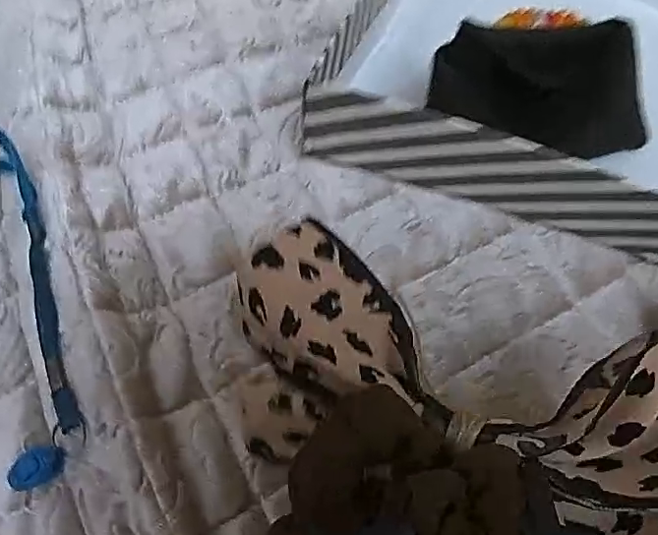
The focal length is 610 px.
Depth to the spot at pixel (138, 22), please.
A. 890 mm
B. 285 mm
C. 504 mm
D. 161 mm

B. 285 mm

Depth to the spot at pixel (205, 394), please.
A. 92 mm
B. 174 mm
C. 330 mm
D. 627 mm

B. 174 mm

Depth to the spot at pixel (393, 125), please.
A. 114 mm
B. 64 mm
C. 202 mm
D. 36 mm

C. 202 mm

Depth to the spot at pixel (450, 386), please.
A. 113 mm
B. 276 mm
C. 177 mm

C. 177 mm

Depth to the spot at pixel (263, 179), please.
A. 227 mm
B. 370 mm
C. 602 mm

A. 227 mm

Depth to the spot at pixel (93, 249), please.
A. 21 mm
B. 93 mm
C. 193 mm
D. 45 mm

C. 193 mm

